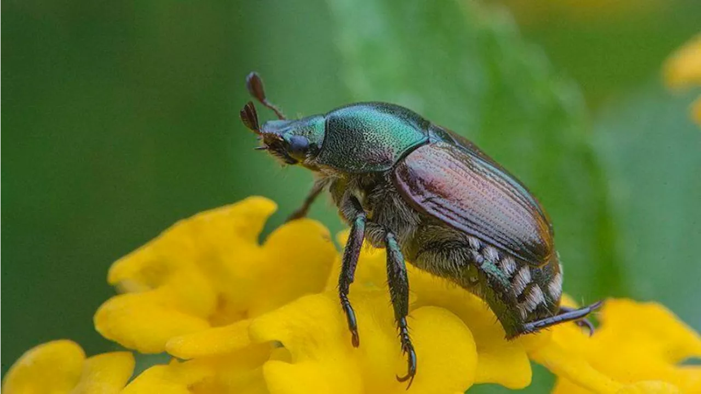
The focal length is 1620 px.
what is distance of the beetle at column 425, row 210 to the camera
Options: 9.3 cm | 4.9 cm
4.9 cm
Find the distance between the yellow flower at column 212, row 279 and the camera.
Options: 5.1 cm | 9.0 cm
5.1 cm
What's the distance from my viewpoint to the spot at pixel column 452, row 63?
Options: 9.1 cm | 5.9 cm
5.9 cm
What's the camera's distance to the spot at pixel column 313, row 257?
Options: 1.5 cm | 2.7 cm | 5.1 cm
5.1 cm
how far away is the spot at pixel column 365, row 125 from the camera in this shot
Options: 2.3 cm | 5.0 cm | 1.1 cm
5.0 cm
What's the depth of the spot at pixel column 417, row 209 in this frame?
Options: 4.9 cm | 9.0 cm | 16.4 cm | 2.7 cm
4.9 cm
